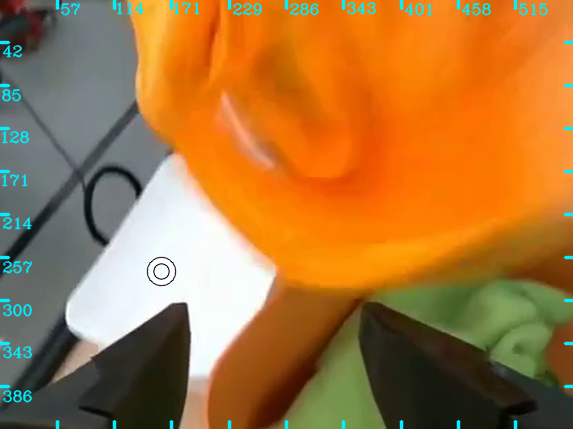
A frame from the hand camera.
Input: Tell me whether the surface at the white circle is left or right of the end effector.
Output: left
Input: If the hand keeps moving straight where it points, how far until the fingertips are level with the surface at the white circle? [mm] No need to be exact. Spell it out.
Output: two hundred thirty-seven millimetres
